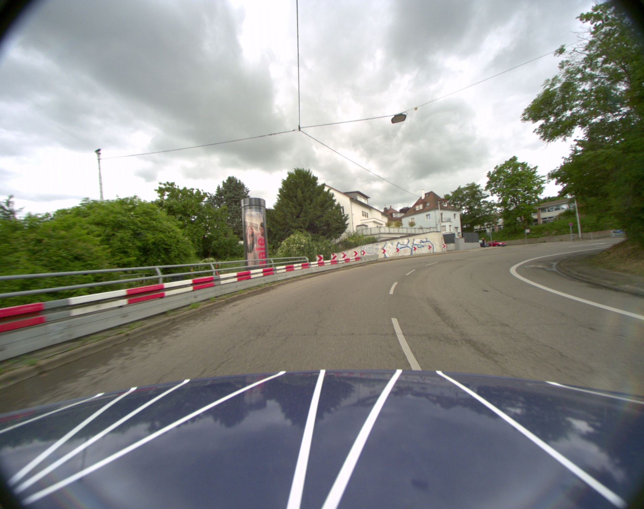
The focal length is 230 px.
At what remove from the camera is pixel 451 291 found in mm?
9218

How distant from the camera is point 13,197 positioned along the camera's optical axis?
9658 mm

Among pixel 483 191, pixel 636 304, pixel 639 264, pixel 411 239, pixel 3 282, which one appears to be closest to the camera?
pixel 3 282

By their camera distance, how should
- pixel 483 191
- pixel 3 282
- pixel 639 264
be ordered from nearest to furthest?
1. pixel 3 282
2. pixel 639 264
3. pixel 483 191

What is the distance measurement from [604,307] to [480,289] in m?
3.41

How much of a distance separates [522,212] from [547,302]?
5641 cm

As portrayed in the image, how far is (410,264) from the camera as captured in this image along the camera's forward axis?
21634mm

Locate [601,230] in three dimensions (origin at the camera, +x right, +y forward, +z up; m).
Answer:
(45.17, 36.75, 4.26)

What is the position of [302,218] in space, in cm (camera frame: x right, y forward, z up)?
(-239, 2627, 452)

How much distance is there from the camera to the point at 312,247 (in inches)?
938

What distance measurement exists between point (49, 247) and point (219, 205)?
43674 millimetres

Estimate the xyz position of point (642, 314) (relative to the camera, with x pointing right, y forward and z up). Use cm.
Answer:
(816, 578, -146)

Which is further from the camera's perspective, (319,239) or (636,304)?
(319,239)

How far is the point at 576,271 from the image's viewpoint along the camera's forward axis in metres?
12.2

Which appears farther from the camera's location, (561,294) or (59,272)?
(561,294)

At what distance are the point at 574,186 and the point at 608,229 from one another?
35.2 m

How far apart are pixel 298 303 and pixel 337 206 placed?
21.3 m

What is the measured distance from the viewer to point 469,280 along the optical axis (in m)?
11.8

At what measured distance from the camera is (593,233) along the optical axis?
37.6 m

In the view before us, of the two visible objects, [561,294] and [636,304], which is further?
[561,294]

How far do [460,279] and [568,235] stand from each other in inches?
1859

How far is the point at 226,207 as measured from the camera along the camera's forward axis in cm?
3779

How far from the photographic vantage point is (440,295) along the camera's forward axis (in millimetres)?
8609
